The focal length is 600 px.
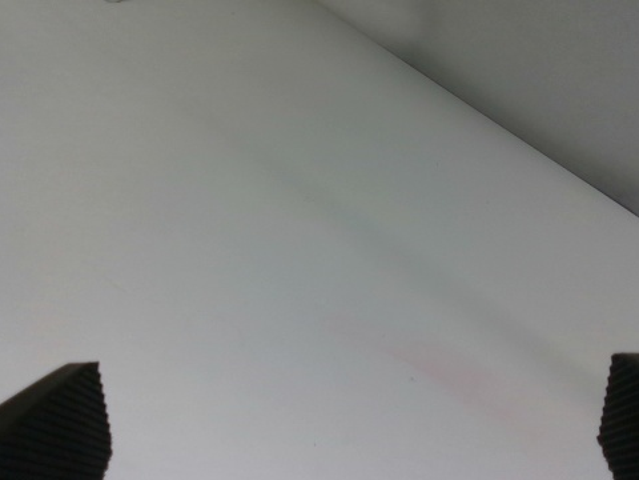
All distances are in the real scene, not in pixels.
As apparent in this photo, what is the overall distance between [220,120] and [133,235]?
0.425 feet

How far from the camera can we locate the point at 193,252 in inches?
15.58

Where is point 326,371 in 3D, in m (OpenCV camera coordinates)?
(0.005, 0.081, 0.372)

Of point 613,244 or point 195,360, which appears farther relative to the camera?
point 613,244

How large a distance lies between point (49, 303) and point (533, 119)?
0.45 m

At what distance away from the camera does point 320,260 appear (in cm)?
42.2

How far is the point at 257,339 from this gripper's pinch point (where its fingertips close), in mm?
260

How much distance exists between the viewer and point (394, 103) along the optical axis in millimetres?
553

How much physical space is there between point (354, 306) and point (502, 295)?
12.1cm

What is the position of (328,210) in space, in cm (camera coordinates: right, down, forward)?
(0.7, -2.3, 45.2)

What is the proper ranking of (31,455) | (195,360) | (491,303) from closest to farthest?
(31,455)
(195,360)
(491,303)

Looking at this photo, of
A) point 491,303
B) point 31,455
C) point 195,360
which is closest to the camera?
point 31,455

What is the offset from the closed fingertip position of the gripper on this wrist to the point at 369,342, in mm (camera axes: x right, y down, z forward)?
(24, 34, 275)

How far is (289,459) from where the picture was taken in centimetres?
33.4

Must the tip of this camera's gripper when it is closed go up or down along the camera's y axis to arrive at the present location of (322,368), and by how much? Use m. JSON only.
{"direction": "down", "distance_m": 0.047}

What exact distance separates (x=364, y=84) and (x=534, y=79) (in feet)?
0.51

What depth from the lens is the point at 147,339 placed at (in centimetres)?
35.3

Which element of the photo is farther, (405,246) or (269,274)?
(405,246)

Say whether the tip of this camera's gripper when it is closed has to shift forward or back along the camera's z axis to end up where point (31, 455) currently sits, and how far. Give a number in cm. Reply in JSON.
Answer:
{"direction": "back", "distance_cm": 2.5}

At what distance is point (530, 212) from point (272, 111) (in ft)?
0.77

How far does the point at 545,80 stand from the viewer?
0.54 m

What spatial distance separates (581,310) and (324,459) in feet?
0.80

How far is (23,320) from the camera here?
34.0cm

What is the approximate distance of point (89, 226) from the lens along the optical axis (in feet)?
1.27

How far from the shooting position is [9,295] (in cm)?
34.6

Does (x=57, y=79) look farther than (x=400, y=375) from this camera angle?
Yes

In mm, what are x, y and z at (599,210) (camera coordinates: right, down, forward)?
(252, -27, 541)
